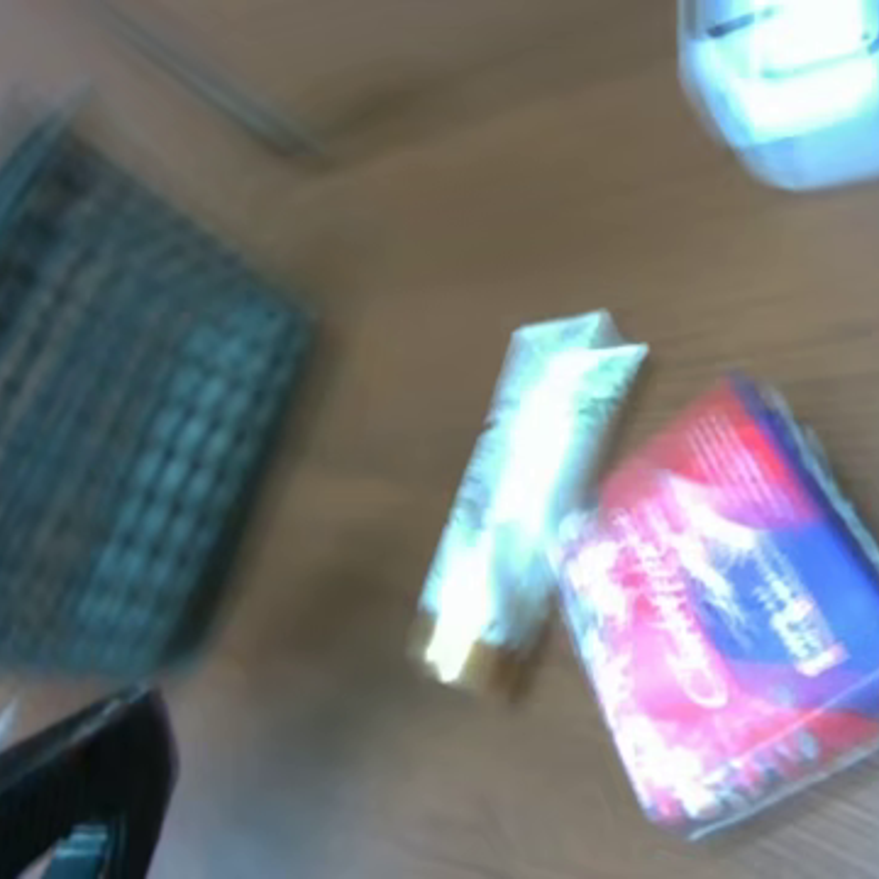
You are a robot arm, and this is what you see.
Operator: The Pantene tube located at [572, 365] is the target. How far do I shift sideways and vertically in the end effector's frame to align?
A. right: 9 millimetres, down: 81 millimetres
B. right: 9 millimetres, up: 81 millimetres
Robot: A
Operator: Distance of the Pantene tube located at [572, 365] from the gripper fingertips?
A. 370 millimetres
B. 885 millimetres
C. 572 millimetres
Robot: A
